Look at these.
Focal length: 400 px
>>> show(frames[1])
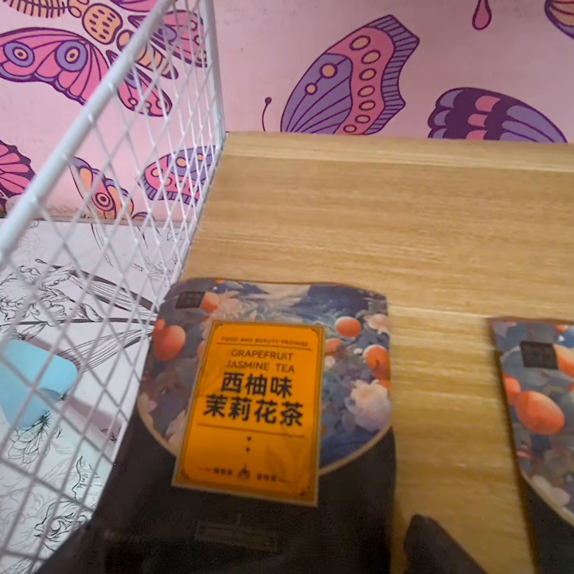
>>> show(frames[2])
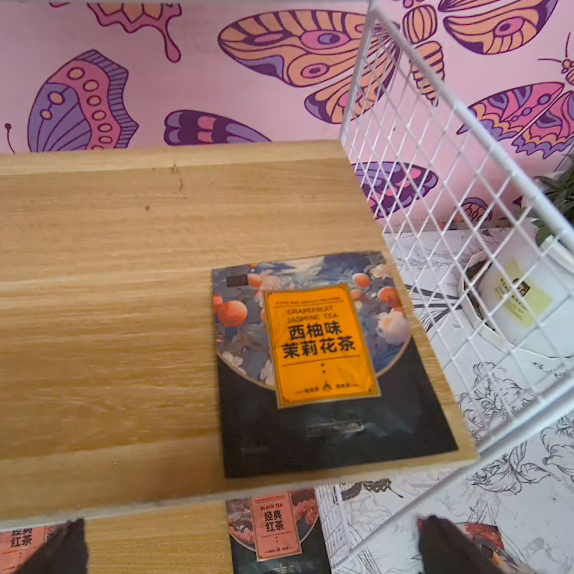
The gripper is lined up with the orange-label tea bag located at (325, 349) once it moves 2.6 cm to the right and 0.8 cm up.
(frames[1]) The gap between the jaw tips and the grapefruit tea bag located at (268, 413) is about 3.3 cm.
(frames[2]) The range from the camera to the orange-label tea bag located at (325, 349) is 15.7 cm.
